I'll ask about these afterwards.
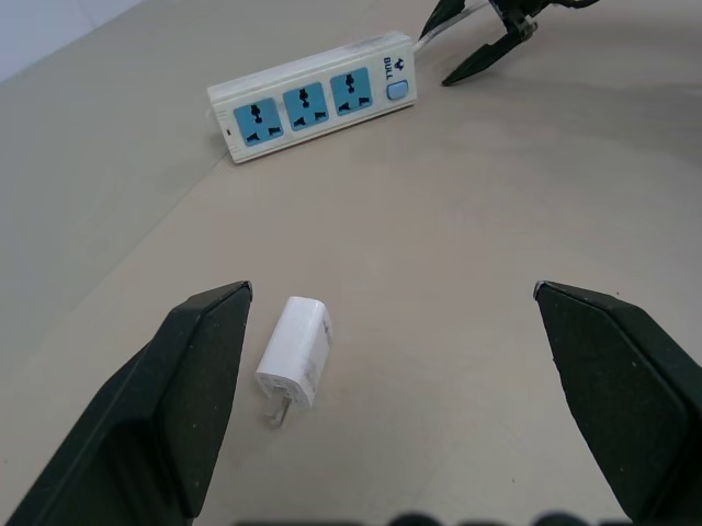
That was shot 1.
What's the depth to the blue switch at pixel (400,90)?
36.5 centimetres
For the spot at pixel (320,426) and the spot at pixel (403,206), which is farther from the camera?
The spot at pixel (403,206)
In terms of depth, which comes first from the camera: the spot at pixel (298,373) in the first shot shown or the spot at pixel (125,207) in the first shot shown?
The spot at pixel (298,373) in the first shot shown
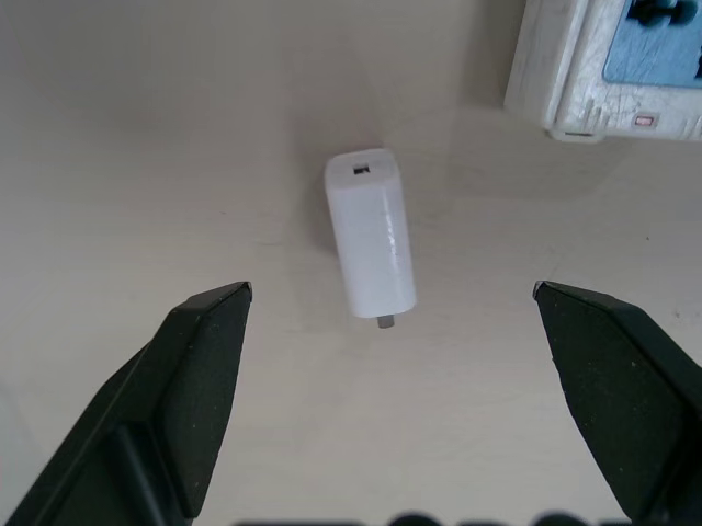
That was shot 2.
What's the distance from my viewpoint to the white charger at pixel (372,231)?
13.8 centimetres
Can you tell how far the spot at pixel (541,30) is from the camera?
11.8 centimetres
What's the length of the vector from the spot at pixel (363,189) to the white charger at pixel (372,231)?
1.4 centimetres
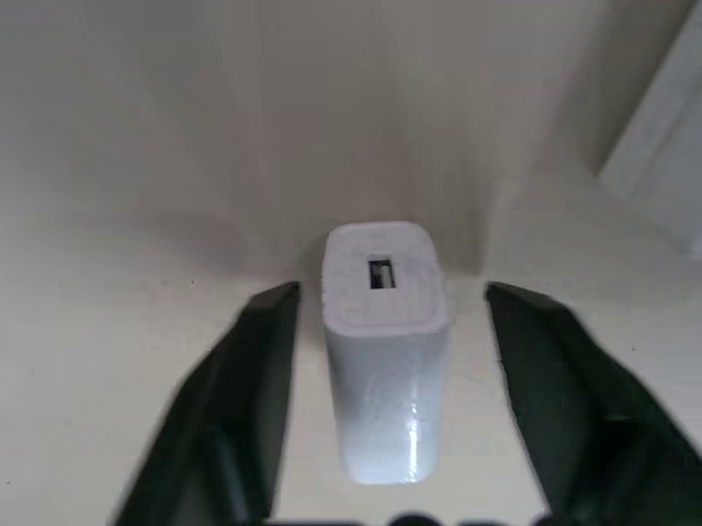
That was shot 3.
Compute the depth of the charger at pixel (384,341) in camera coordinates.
8.0 centimetres
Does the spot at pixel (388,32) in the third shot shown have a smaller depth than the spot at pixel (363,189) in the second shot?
Yes
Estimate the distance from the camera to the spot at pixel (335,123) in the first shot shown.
36.3 centimetres
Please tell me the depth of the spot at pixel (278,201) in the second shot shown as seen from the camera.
16.2 centimetres
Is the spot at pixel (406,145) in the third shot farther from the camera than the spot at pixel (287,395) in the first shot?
No
